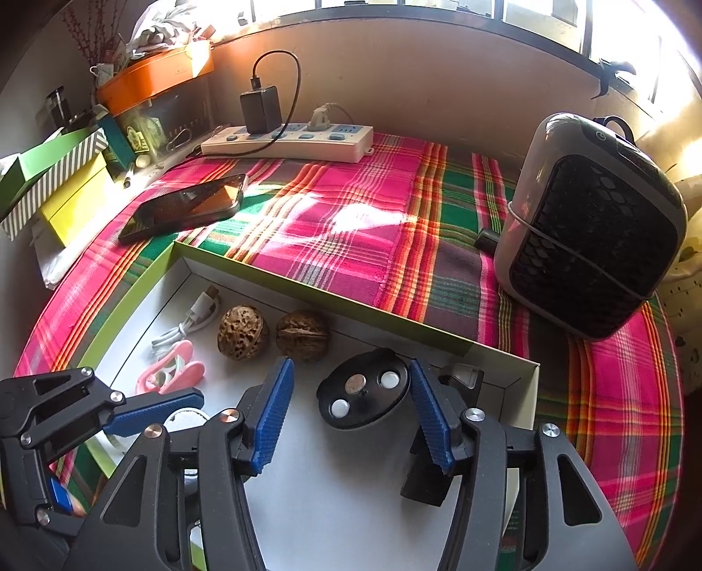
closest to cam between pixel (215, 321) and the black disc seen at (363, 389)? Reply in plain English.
That's the black disc seen at (363, 389).

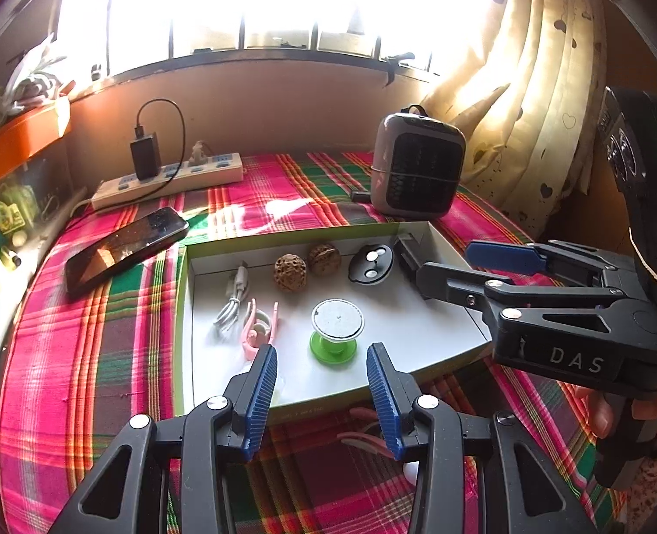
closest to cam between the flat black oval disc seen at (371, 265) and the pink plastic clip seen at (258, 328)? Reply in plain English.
That's the pink plastic clip.

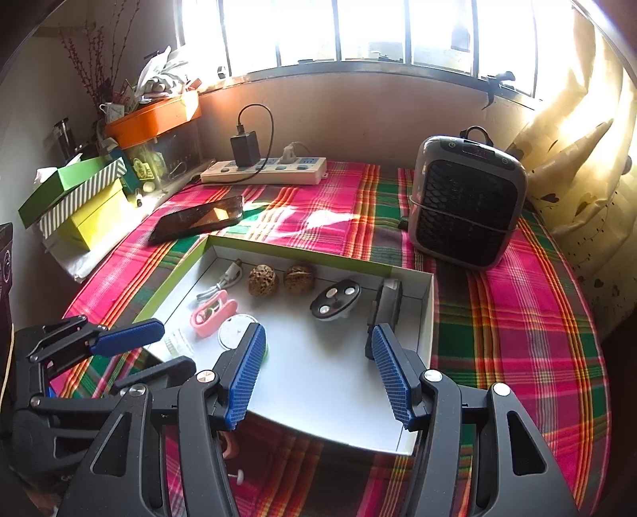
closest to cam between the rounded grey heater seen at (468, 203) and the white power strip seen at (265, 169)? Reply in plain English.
That's the rounded grey heater.

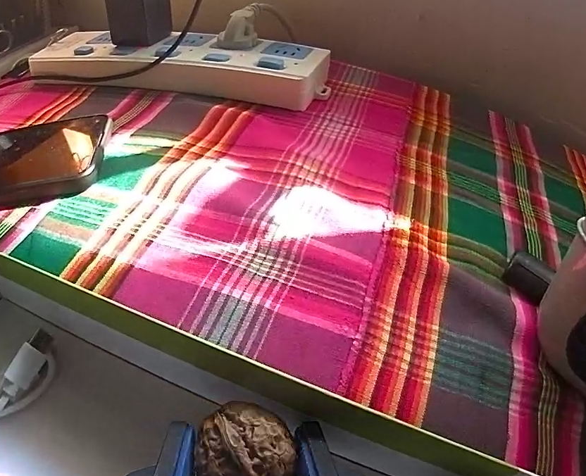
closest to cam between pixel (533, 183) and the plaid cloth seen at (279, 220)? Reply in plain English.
That's the plaid cloth seen at (279, 220).

